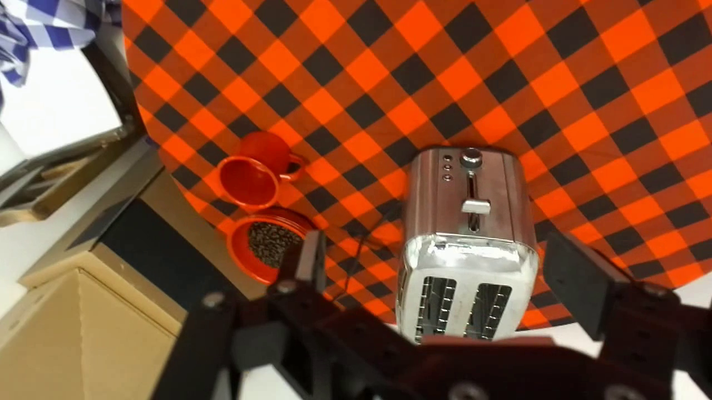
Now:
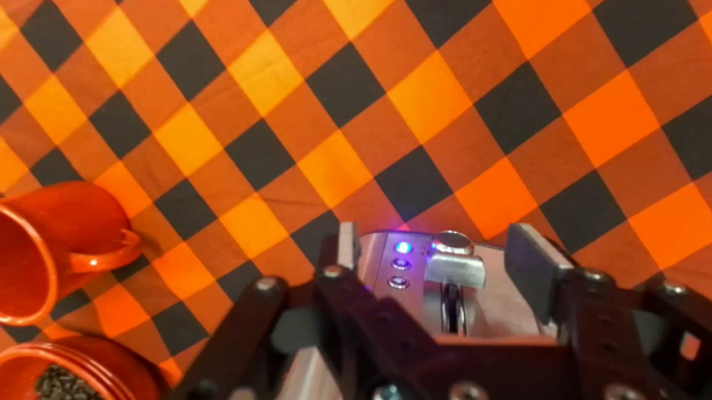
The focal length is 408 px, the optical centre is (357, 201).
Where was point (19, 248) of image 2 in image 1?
[240, 171]
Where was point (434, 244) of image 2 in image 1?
[462, 155]
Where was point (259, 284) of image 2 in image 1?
on the gripper
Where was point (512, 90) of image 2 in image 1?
[503, 73]
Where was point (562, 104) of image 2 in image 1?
[529, 79]
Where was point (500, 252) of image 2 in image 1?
[496, 154]
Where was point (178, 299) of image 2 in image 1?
[320, 184]
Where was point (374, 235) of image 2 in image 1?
[430, 151]
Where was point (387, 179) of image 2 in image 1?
[436, 119]
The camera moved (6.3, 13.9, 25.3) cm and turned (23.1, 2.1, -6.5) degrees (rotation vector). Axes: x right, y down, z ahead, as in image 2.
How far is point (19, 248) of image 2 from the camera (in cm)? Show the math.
Same point in image 1: (240, 171)
Lens distortion: small
Corrected for the turn = (240, 171) rotated by (-23.1, -2.1, 6.5) degrees = (212, 326)
Disparity in x = 212 − 19 = 193 px
Pixels from centre = 212 − 357 = -145 px
Depth = (focal length × move right − pixels from centre × move ahead) ÷ disparity = (408 × 6.3 − (-145) × 25.3) ÷ 193 = (2570.4 − (-3668.5)) ÷ 193 = 6238.9 ÷ 193 = 32.3 cm
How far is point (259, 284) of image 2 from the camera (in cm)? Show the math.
Same point in image 1: it moves with the camera, so can't triangulate
Depth by eye ≈ 11.4 cm
